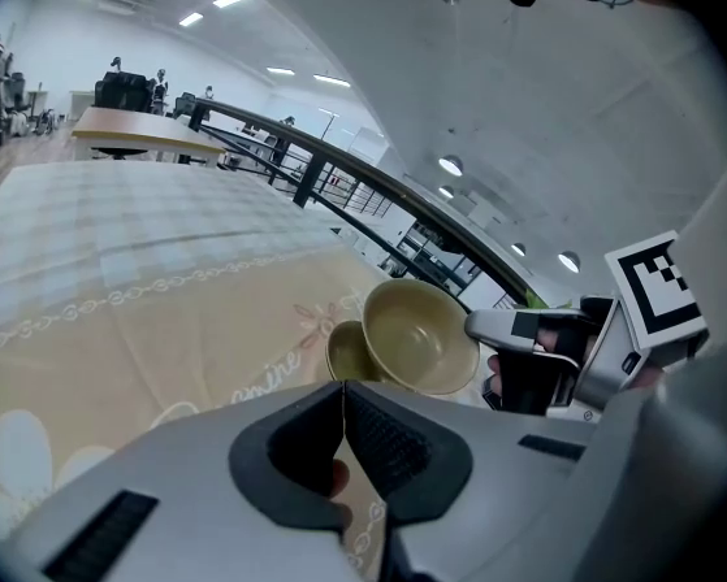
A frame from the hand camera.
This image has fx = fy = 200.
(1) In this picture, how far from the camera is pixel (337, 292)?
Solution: 36.4 centimeters
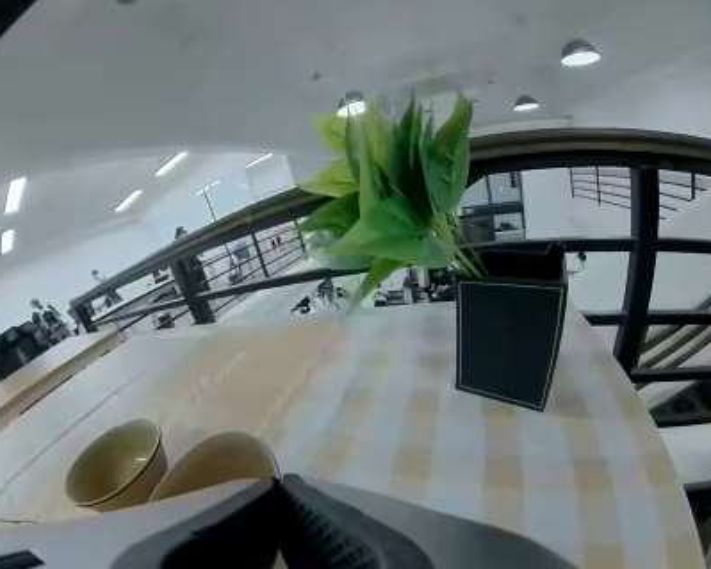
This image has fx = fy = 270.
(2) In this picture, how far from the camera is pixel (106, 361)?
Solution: 56.0 centimeters
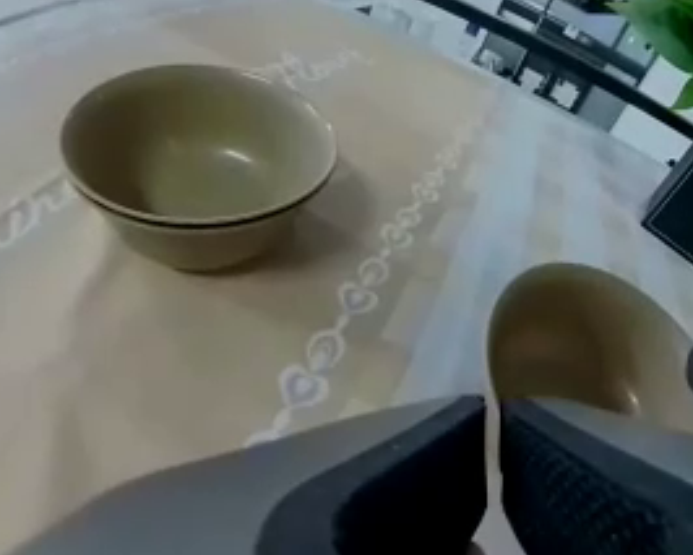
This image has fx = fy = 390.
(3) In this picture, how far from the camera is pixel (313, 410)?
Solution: 16.1 centimeters
